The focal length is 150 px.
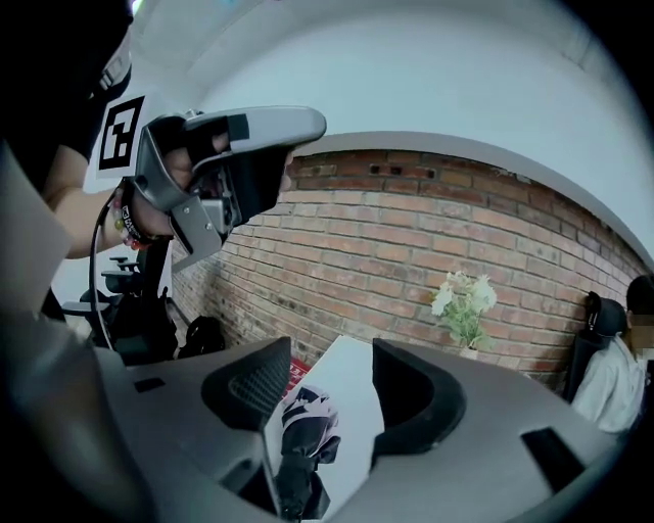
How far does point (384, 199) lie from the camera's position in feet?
1.604

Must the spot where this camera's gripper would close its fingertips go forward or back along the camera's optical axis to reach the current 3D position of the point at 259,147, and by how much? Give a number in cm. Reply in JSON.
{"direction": "back", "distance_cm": 2.3}

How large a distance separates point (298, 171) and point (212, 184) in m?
0.639

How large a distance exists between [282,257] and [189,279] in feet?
3.912

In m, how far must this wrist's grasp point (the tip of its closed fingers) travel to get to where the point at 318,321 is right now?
0.523

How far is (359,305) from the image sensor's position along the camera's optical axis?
1.736 ft

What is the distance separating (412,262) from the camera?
45.8cm

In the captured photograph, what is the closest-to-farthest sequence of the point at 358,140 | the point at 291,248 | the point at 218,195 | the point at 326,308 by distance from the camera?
the point at 218,195 < the point at 358,140 < the point at 326,308 < the point at 291,248

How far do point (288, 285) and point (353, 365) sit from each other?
40.5 centimetres

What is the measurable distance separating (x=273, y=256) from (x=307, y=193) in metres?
0.320

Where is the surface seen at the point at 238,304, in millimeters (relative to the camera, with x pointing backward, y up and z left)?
(-806, -249, 525)

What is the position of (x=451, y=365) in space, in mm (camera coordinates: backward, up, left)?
(-50, -46, -54)

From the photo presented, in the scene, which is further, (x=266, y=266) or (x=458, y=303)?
(x=266, y=266)

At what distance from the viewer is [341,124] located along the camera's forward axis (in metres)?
0.401

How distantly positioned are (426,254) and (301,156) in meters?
0.657

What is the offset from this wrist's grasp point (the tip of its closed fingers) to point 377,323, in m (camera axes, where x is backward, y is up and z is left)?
(-0.396, -0.160, -0.175)

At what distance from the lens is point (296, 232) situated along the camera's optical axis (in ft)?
2.083

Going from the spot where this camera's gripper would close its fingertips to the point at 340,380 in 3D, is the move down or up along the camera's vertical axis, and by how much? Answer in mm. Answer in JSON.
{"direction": "down", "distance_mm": 248}

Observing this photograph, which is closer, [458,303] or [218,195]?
[218,195]

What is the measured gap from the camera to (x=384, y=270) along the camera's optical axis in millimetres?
495

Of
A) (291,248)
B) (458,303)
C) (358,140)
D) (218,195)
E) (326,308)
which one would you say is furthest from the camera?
(291,248)

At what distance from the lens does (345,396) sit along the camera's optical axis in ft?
0.943

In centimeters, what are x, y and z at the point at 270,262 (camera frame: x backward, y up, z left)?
(-69.6, 0.0, 27.5)

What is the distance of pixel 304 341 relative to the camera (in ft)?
2.049

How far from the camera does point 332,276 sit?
1.871 feet

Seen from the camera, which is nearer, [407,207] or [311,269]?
[407,207]

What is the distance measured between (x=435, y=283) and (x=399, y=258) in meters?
0.142
